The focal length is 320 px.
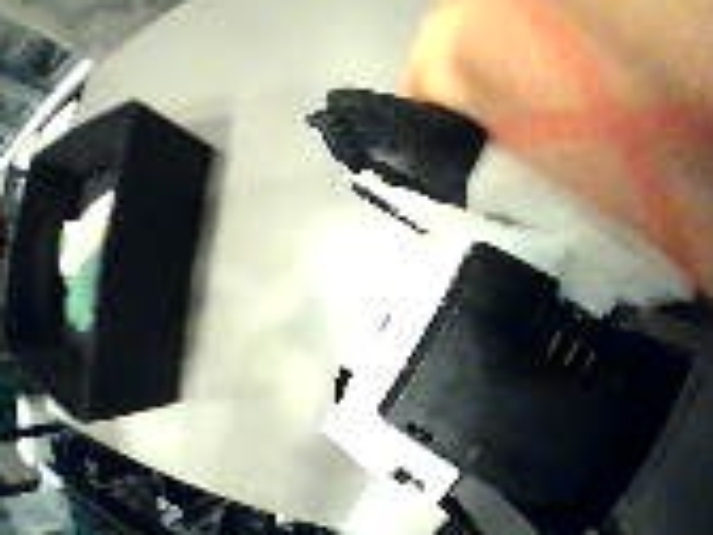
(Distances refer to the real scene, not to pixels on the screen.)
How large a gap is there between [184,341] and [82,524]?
0.468 m

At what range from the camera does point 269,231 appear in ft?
1.186

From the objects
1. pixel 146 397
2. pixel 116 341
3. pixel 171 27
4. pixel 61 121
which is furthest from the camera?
pixel 61 121

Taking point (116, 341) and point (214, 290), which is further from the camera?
point (214, 290)

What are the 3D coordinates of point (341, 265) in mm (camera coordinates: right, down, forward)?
(-15, -2, 326)

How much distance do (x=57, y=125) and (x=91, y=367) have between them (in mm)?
2432

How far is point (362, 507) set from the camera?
0.904 feet

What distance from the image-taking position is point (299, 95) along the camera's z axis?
14.99 inches

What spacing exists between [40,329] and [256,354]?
52.1 cm

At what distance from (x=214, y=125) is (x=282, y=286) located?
0.911 ft

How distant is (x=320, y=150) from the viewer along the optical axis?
1.169ft

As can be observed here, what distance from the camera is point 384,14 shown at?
1.189 feet

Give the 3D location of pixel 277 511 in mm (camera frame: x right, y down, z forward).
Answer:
(-85, 284, 302)

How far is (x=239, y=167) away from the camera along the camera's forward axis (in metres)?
0.393

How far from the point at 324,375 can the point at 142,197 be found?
0.280m

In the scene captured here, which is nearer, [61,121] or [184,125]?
[184,125]

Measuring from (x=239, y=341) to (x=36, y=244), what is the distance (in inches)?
19.89

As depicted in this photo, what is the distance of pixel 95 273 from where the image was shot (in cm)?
27.1

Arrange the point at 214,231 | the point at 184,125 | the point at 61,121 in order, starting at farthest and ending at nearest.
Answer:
the point at 61,121, the point at 184,125, the point at 214,231

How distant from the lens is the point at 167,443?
368 mm

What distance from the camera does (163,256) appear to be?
1.118 feet

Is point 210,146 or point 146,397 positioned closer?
point 146,397

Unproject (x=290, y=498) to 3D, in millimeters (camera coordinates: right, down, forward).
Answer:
(-69, 260, 301)
